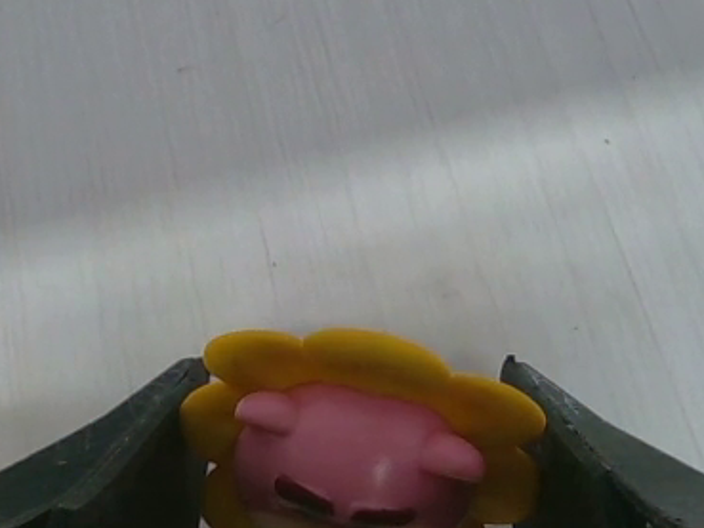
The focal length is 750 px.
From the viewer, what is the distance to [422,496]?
0.097 metres

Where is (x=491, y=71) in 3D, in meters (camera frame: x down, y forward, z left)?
(-0.047, 0.183, -0.034)

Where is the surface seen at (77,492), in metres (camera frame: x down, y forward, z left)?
(0.025, 0.081, 0.030)

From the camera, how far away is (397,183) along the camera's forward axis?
175mm

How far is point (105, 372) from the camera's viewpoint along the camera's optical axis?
6.43 inches

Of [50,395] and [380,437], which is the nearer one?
[380,437]

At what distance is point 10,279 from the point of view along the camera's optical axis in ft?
0.564

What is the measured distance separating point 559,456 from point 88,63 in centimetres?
15.3

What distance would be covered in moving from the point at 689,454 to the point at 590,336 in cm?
3.1

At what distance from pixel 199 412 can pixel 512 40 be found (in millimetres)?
124

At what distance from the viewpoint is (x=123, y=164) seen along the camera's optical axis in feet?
0.591

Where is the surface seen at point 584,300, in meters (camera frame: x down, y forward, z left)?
(0.008, 0.163, -0.051)

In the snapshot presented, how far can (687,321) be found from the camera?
0.160m

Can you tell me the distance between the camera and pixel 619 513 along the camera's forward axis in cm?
7.4

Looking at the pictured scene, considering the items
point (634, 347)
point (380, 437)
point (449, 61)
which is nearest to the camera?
point (380, 437)

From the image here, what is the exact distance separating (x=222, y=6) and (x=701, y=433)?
0.497ft

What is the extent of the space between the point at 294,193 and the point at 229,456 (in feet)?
0.265

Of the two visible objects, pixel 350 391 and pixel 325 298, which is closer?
pixel 350 391

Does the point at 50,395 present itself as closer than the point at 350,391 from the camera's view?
No

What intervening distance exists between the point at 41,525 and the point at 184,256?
0.105 m

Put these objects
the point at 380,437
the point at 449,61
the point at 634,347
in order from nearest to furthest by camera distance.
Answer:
the point at 380,437 < the point at 634,347 < the point at 449,61

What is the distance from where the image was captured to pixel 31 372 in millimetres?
164

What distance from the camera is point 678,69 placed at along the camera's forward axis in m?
0.181
